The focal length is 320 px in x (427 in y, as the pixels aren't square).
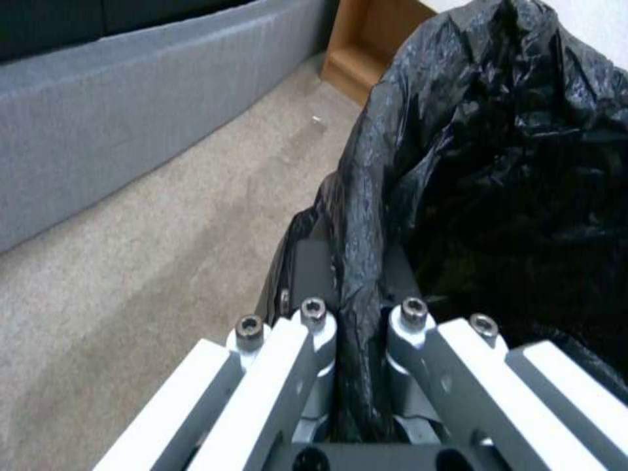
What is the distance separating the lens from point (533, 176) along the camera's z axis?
0.556ft

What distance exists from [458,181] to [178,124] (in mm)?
552

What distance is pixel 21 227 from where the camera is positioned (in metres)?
0.424

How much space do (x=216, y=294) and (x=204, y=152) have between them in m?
0.266

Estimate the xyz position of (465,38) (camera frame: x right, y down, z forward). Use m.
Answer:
(0.069, -0.067, 0.146)

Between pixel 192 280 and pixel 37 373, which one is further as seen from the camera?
pixel 192 280

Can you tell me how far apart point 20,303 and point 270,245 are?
35.2 centimetres

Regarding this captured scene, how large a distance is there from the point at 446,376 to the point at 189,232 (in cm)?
52.9

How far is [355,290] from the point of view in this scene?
0.347ft

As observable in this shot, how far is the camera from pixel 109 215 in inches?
20.19

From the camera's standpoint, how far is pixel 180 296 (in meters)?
0.482

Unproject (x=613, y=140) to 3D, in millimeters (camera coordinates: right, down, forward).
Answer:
(143, -34, 153)

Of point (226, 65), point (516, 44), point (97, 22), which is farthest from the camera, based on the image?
point (226, 65)

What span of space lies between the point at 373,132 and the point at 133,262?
469 millimetres

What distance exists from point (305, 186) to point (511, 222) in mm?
554

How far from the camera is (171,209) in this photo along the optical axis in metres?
0.561

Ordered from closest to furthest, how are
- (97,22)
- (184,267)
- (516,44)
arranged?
(516,44) → (97,22) → (184,267)

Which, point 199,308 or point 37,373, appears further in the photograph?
point 199,308

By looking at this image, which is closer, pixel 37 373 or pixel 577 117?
pixel 577 117

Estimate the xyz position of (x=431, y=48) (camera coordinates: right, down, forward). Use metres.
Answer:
(0.053, -0.063, 0.145)

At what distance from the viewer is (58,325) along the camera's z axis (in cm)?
40.6

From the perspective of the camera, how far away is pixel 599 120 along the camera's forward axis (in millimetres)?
152

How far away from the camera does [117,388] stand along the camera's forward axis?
39.0 cm
